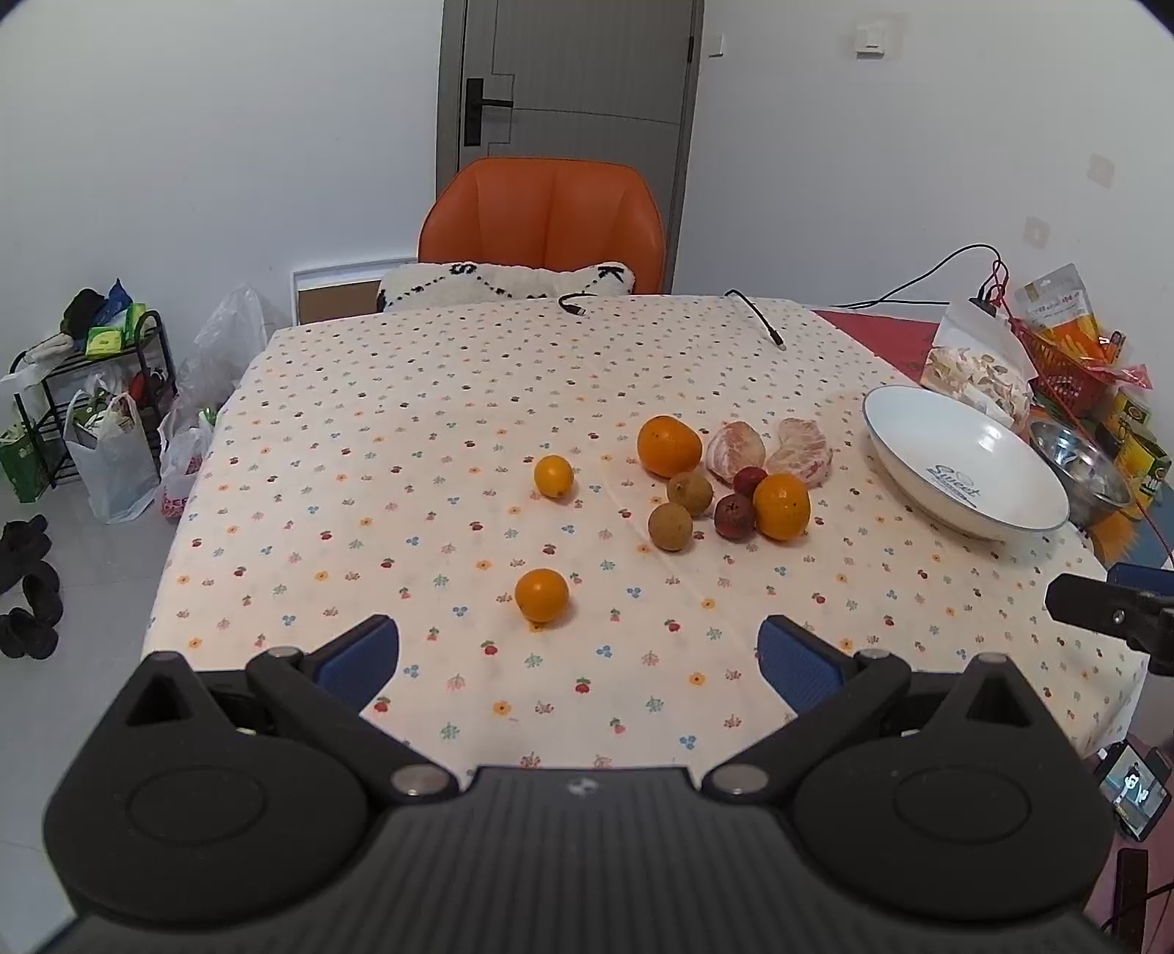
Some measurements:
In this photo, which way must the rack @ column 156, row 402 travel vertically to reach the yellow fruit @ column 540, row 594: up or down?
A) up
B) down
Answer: B)
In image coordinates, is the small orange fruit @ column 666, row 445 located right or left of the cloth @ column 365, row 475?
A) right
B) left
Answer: A)
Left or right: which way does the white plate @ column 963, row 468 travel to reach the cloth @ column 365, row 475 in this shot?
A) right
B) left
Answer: B)
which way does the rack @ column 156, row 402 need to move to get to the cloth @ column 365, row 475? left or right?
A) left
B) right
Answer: B)
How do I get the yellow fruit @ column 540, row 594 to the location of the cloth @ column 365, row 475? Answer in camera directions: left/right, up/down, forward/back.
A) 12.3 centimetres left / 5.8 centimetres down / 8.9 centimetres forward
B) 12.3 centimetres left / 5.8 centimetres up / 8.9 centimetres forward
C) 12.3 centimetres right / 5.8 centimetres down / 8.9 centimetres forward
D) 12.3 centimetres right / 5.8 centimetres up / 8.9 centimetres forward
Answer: B)
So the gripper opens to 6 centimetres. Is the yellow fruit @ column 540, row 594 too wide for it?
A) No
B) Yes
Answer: A)
